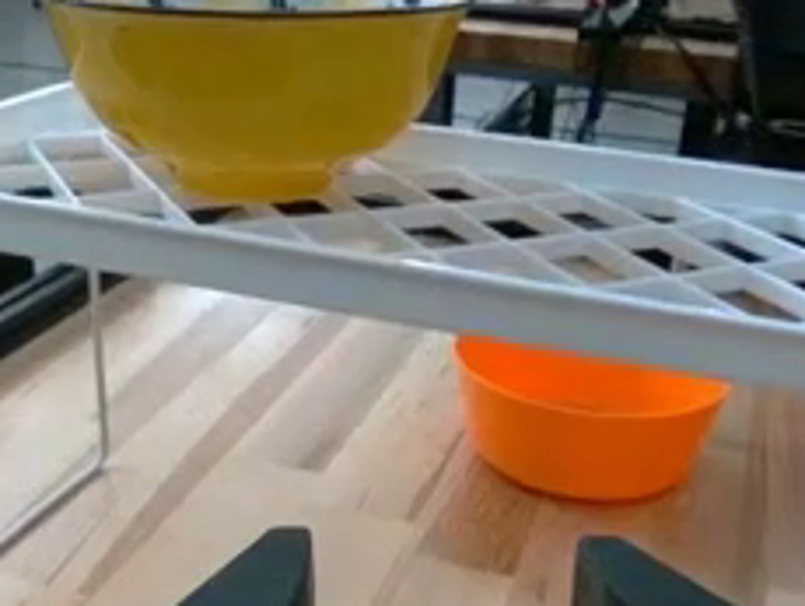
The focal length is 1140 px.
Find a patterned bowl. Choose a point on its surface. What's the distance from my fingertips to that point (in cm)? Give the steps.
Where the fingertips would meet: at (468, 595), depth: about 11.0 cm
Patterned bowl: at (257, 68), depth: about 27.7 cm
Ahead = object depth - fingertip depth = 27.7 - 11.0 = 16.7 cm
Right of the fingertips: about -3.6 cm
Down from the fingertips: about -9.9 cm
Total distance = sqrt(ahead^2 + right^2 + down^2) = sqrt(16.7^2 + (-3.6)^2 + (-9.9)^2) = 19.7 cm
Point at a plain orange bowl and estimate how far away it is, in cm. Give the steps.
Pixel: (589, 425)
Edge pixels: (466, 407), (696, 449)
Apparent size = sqrt((696 - 466)^2 + (449 - 407)^2) = 234 px
Actual size: about 9.5 cm
Distance = focal length * actual size / apparent size = 1140 * 9.5 / 234 = 46.3 cm
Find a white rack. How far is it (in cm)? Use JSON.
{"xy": [740, 274], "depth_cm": 27.5}
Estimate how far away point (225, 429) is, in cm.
51.1
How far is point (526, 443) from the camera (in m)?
0.458
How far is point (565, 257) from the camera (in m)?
0.299
